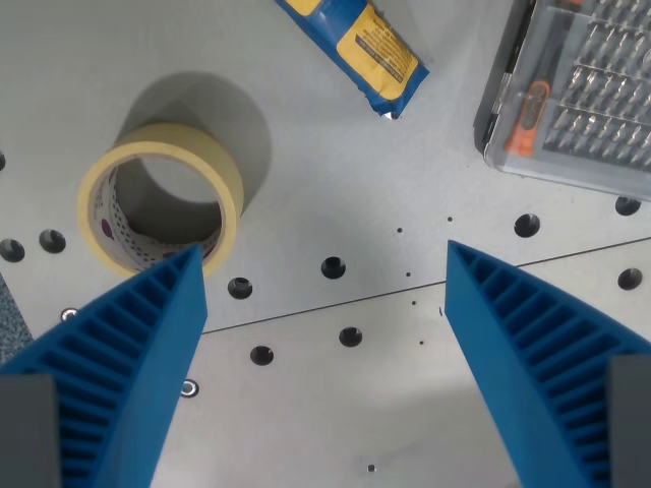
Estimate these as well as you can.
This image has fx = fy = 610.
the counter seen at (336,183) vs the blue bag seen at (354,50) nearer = The blue bag.
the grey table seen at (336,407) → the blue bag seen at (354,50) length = 28.1 cm.
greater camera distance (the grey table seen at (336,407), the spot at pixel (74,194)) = The grey table seen at (336,407).
